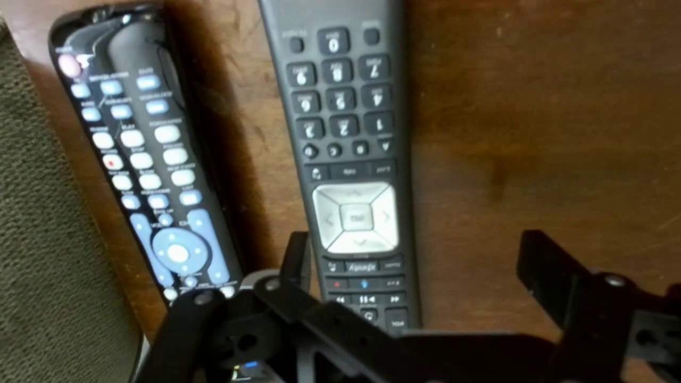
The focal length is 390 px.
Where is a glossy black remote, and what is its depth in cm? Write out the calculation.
Location: (144, 143)
Edge pixels: (103, 169), (200, 139)
Size in the image = √((200 - 103)² + (169 - 139)²) = 102 px
True size ≈ 4.4 cm
Distance from the camera = focal length · true size / size in the image = 390 · 4.4 / 102 = 16.8 cm
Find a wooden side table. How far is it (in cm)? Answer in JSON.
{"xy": [532, 133], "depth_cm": 16.3}
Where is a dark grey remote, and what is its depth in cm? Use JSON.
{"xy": [356, 218], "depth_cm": 16.3}
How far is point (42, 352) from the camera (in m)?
0.193
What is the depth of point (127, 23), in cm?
14.0
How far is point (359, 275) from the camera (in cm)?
17.7
